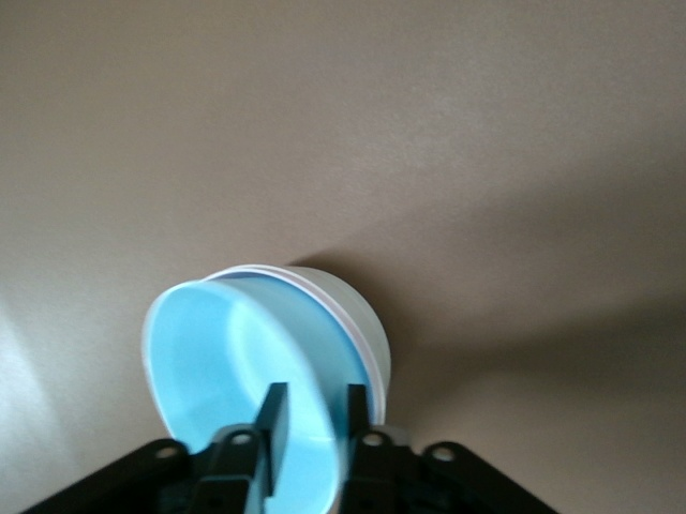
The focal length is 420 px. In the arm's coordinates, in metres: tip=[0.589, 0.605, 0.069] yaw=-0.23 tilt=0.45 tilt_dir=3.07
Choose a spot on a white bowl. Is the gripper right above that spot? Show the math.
White bowl: at (370, 321)
Where the gripper would land: (377, 348)
Error right in the picture ≈ 0.003 m
Error up in the picture ≈ 0.021 m
Picture right, in the arm's axes = (cos(yaw), sin(yaw)) = (cos(-0.23), sin(-0.23)) = (0.974, -0.228)
Picture up, in the arm's axes = (-sin(yaw), cos(yaw)) = (0.228, 0.974)
Move = error right * picture right + error up * picture up = 0.003 * (0.974, -0.228) + 0.021 * (0.228, 0.974) = (0.008, 0.020) m
Target = tip + move = (0.589, 0.605) + (0.008, 0.020) = (0.597, 0.625) m
Distance to move = sqrt(0.008^2 + 0.020^2) = 0.022 m
Lined up (within 0.02 m)? 0.022 >= 0.02, so no
